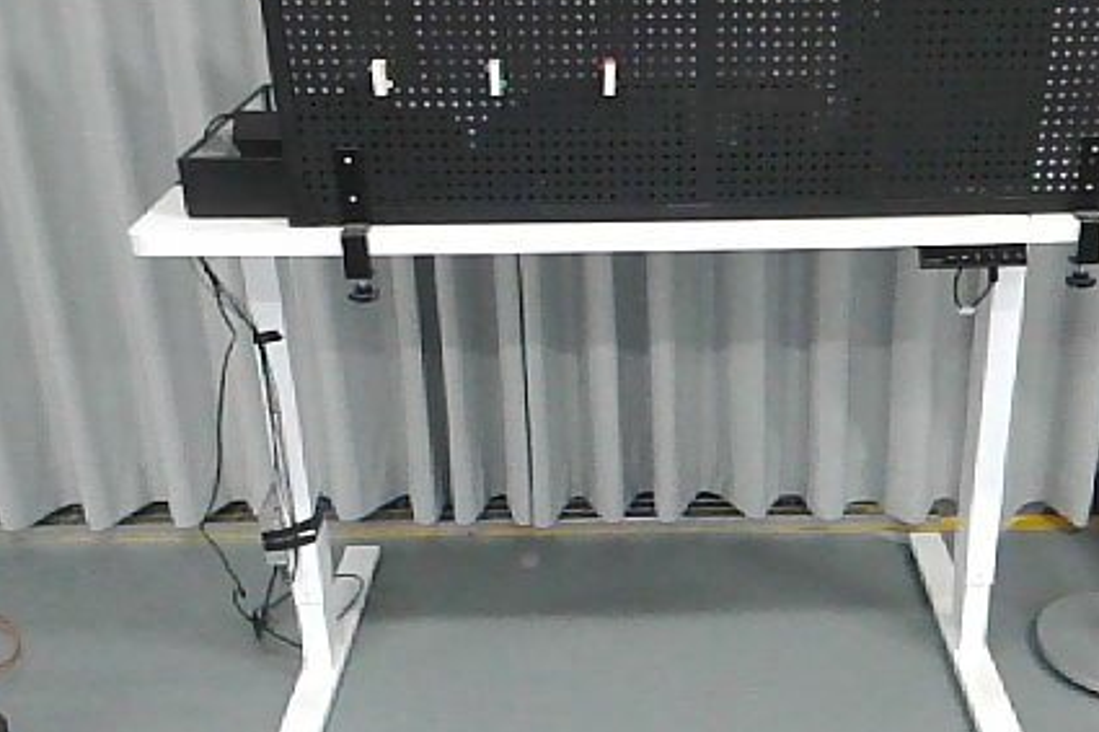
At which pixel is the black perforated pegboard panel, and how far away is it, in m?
(513, 9), 1.382 m
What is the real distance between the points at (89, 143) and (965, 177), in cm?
156.6
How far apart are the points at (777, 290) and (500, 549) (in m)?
0.713
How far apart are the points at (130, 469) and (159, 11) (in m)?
0.856
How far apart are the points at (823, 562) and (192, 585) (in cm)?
116.3
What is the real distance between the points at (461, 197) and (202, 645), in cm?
111.6
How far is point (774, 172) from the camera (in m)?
1.480
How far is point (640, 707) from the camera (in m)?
2.035
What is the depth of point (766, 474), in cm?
241.2
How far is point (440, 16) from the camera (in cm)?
137.8
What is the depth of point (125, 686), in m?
2.055
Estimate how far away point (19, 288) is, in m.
2.291
